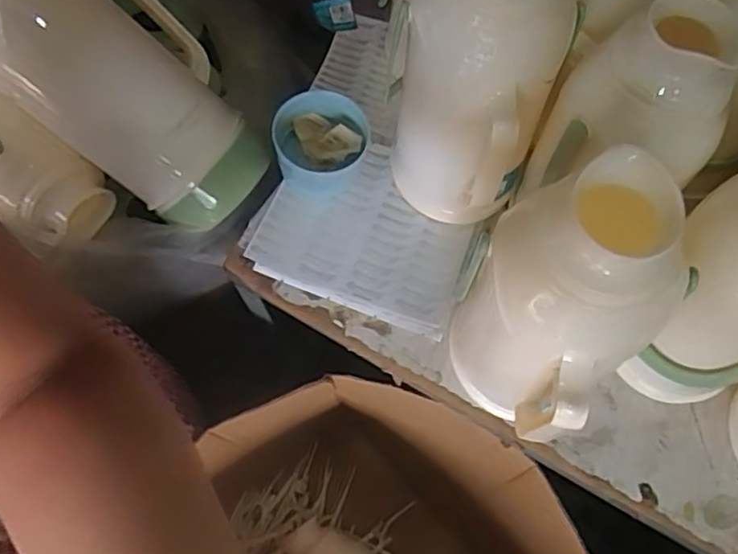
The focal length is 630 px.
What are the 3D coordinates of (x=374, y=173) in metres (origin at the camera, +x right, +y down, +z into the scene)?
(0.008, -0.129, 0.770)

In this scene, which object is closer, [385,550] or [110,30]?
[110,30]

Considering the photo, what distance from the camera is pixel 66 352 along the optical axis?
309 millimetres

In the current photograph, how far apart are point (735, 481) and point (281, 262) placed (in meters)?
0.542

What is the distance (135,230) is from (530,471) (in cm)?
56.9

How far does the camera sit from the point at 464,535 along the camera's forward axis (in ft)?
4.055

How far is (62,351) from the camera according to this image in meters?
0.308

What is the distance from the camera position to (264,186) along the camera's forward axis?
767 millimetres

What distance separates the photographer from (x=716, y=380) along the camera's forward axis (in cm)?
56.4

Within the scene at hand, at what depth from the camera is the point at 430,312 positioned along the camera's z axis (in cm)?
69.7

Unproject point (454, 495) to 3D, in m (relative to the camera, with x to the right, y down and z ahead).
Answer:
(0.169, 0.416, 1.249)

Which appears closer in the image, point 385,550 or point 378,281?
point 378,281

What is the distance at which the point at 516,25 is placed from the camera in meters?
0.486

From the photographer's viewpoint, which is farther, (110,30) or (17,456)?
(110,30)

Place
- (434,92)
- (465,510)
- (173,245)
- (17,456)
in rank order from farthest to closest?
1. (465,510)
2. (173,245)
3. (434,92)
4. (17,456)

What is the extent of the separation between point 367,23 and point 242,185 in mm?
315

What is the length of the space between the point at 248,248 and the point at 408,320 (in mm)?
200

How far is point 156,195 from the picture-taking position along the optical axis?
2.412 feet

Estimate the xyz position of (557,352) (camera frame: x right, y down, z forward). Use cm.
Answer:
(14.1, 5.5, 46.6)

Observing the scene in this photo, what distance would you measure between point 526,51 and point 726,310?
28.0cm

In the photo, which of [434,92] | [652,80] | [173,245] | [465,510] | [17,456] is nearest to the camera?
[17,456]

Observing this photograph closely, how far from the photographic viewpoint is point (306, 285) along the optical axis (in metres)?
0.734

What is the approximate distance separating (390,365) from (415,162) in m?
0.230
